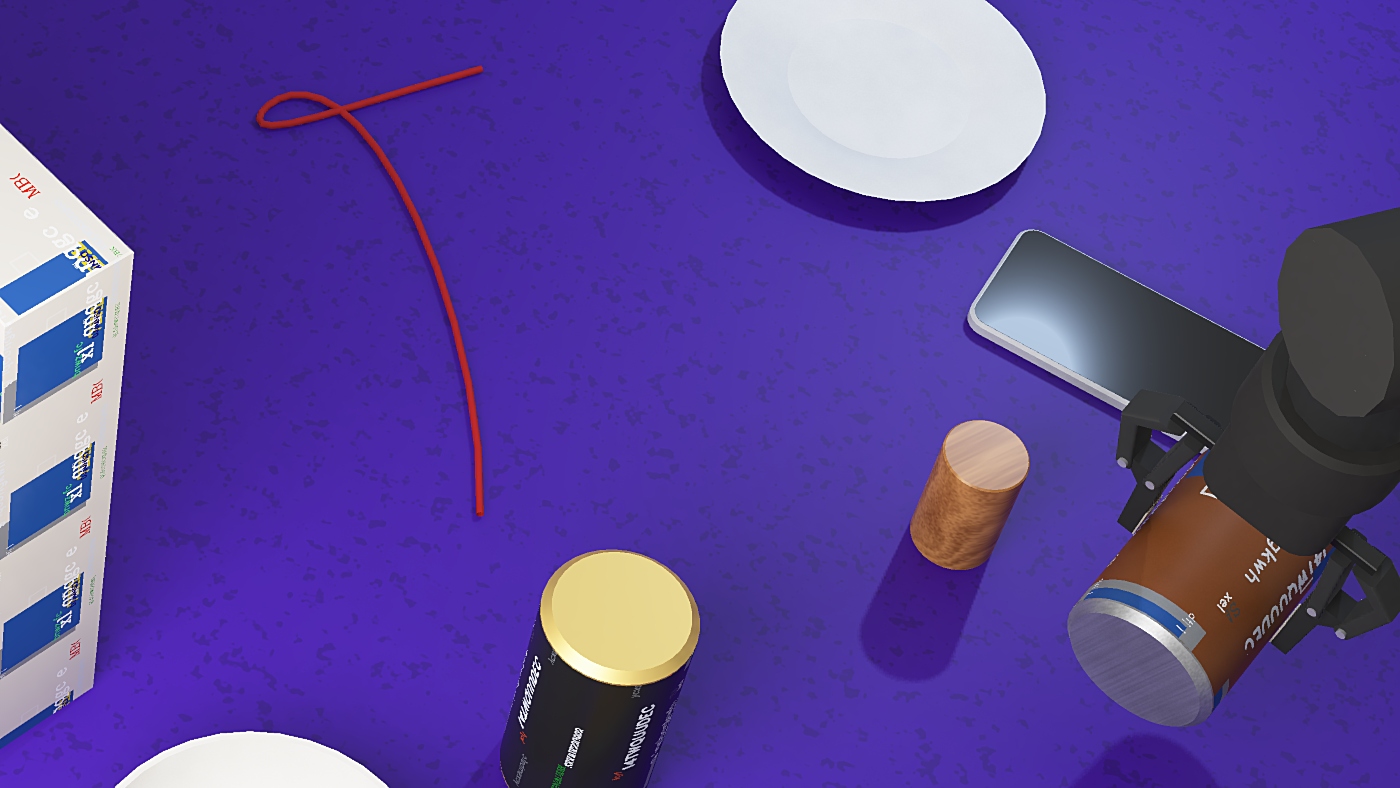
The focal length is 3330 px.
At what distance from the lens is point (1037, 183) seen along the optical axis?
1715mm

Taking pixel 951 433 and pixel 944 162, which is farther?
pixel 944 162

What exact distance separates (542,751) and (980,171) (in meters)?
0.453

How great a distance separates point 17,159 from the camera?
1.213 meters

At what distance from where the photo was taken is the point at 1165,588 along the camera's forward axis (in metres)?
1.409

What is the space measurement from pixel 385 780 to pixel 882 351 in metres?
0.353

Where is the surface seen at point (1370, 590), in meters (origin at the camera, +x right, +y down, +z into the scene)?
(0.274, 0.080, 1.361)

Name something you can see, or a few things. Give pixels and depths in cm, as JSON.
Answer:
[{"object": "plate", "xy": [886, 91], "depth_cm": 172.9}]

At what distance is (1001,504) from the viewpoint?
1.514 meters

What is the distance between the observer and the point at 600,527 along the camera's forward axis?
152.8 centimetres

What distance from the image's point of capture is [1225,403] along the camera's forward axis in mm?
1637

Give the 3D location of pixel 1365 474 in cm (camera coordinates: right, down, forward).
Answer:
(25.5, 3.1, 127.9)

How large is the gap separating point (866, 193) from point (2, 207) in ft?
1.894

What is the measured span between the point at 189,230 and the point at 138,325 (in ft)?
0.209

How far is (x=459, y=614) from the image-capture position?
148.4 centimetres

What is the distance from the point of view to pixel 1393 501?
5.348 ft

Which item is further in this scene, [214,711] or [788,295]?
[788,295]

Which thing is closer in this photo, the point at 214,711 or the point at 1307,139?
the point at 214,711
